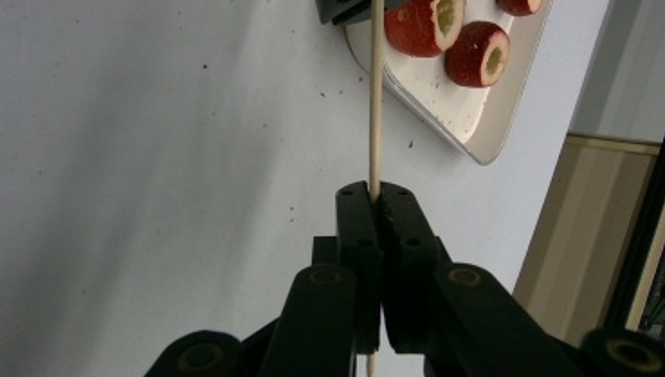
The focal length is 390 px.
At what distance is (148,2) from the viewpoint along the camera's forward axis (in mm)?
89

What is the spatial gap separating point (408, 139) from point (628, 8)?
5.270ft

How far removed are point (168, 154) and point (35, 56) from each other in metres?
0.034

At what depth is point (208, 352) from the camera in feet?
0.176

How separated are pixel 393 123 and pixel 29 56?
12.9 centimetres

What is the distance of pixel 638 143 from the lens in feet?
3.812

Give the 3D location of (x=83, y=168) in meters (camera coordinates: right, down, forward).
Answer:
(-0.055, -0.004, 0.087)

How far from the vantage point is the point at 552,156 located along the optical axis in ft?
1.296

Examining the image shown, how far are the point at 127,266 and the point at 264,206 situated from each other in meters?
0.044

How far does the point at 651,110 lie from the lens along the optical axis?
1221 millimetres

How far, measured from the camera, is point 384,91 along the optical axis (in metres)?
0.163

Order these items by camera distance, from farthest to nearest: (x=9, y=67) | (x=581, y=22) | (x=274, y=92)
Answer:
1. (x=581, y=22)
2. (x=274, y=92)
3. (x=9, y=67)

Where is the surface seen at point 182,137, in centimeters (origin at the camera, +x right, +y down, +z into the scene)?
(-3.9, -1.3, 10.3)

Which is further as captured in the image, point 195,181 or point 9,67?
point 195,181

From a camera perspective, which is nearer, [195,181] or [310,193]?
[195,181]

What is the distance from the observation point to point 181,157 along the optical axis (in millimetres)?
104

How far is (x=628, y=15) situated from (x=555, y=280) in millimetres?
936

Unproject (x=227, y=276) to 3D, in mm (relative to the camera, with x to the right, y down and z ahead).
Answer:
(-33, 28, 124)

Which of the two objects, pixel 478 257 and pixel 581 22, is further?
pixel 581 22

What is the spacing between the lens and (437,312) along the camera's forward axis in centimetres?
6.7

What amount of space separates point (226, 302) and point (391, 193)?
68 millimetres

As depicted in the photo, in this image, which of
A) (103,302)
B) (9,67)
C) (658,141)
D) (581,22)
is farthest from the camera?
(658,141)

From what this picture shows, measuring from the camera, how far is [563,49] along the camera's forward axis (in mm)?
337
